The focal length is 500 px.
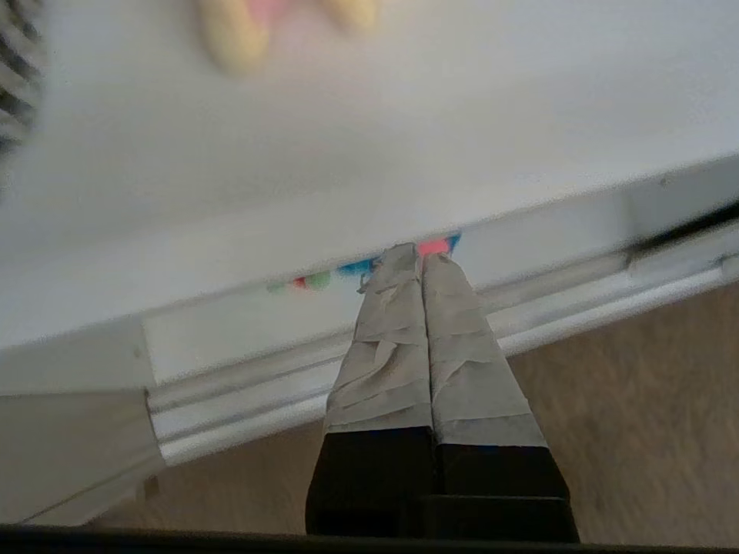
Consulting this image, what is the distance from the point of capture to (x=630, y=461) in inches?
30.56

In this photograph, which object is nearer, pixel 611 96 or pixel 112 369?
pixel 611 96

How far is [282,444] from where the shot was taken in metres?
0.696

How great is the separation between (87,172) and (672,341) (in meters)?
0.892

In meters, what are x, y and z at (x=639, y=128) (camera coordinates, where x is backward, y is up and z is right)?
(-0.308, 0.091, 0.165)

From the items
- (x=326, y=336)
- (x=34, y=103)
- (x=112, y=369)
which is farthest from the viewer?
(x=326, y=336)

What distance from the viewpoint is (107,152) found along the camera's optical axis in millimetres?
246

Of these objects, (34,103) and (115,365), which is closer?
(34,103)

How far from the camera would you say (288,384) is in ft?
2.160

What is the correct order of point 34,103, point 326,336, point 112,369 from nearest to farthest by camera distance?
point 34,103, point 112,369, point 326,336

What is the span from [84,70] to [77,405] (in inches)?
11.00

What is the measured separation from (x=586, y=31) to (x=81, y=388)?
466 millimetres

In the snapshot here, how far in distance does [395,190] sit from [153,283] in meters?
0.131

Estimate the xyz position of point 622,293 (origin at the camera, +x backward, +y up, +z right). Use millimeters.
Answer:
(-776, -26, 391)

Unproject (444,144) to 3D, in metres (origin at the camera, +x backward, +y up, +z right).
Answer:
(-0.280, 0.074, 0.041)

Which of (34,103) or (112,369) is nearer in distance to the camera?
(34,103)

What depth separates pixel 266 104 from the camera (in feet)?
0.872

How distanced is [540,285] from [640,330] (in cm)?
22.4

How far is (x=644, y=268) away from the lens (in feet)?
2.424

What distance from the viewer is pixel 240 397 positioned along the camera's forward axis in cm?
65.3

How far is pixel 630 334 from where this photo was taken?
828 millimetres

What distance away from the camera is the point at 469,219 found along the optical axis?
0.275m

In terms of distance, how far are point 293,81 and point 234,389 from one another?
1.571 ft
